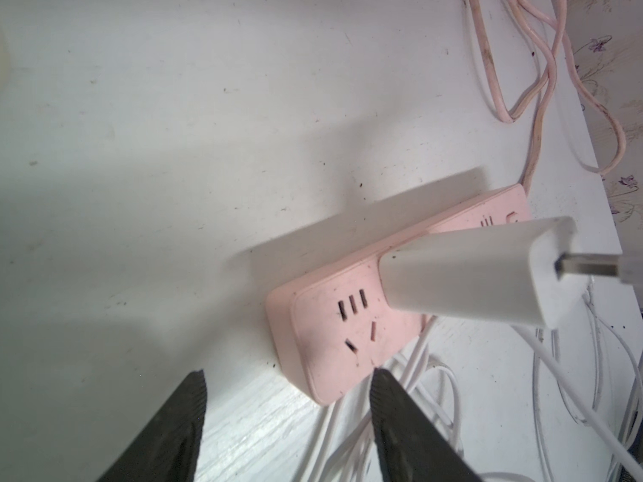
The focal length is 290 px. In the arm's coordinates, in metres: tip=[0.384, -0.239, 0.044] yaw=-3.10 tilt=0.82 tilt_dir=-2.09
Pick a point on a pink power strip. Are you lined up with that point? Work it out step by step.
Pink power strip: pixel (339, 332)
Spot straight below the gripper: (252, 362)
Gap right in the picture ≈ 0.028 m
Gap up in the picture ≈ 0.013 m
Picture right, in the arm's axes = (cos(yaw), sin(yaw)) = (cos(-3.10), sin(-3.10)) = (-0.999, -0.042)
Picture up, in the arm's axes = (-sin(yaw), cos(yaw)) = (0.042, -0.999)
Move = gap right * picture right + gap up * picture up = 0.028 * (-0.999, -0.042) + 0.013 * (0.042, -0.999) = (-0.027, -0.014) m
Target = tip + move = (0.384, -0.239) + (-0.027, -0.014) = (0.357, -0.253) m
Distance to move = sqrt((-0.027)^2 + (-0.014)^2) = 0.030 m
Lined up (within 0.02 m)? 0.030 >= 0.02, so no
